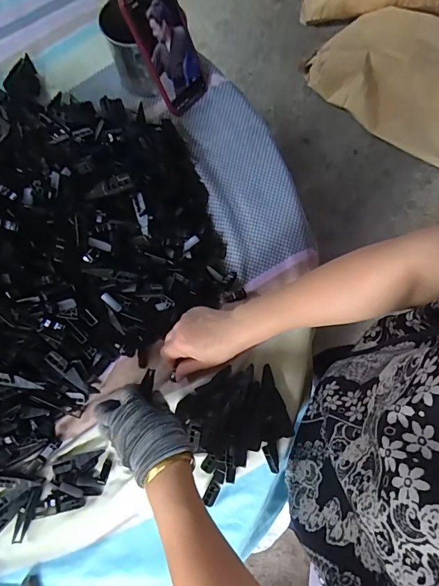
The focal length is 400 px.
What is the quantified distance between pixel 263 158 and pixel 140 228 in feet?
0.766

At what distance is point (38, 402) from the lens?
504 millimetres

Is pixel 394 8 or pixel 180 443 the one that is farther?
pixel 394 8

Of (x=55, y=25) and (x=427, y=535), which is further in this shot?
(x=55, y=25)

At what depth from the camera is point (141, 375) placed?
1.770 feet

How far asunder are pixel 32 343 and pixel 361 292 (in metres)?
0.392

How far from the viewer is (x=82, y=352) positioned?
502mm

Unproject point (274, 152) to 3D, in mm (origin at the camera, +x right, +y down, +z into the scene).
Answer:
(85, -208, 639)

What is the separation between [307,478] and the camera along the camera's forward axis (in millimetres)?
415

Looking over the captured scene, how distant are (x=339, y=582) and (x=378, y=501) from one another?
8.1 cm

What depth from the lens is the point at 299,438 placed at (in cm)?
48.1

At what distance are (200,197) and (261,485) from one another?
0.417 meters

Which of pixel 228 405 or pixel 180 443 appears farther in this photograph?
pixel 228 405

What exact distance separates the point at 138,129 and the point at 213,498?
1.664ft

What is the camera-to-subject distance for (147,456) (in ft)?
1.277

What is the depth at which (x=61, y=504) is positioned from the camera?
0.481 metres

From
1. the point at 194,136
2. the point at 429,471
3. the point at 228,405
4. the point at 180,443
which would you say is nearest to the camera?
the point at 429,471

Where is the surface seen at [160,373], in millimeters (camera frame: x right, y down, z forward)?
(-79, 111, 534)

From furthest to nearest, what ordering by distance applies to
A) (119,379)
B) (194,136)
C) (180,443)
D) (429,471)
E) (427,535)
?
(194,136) > (119,379) > (180,443) > (429,471) > (427,535)

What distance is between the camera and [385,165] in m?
1.488

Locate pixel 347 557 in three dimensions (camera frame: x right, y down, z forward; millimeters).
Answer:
(102, 211, 289)

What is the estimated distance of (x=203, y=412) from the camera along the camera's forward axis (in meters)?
0.506

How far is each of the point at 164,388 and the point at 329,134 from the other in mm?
1410
